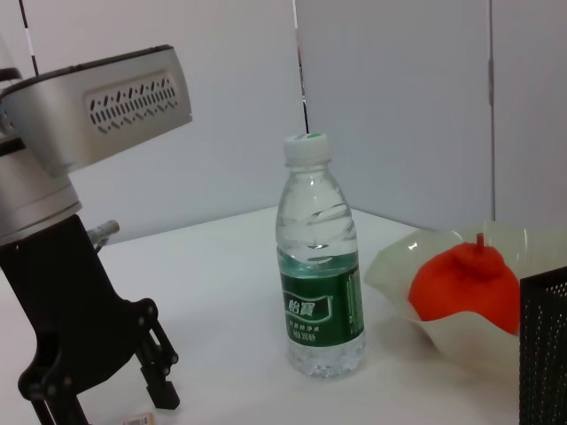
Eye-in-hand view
The overall length of the bottle works out to 7 inches.
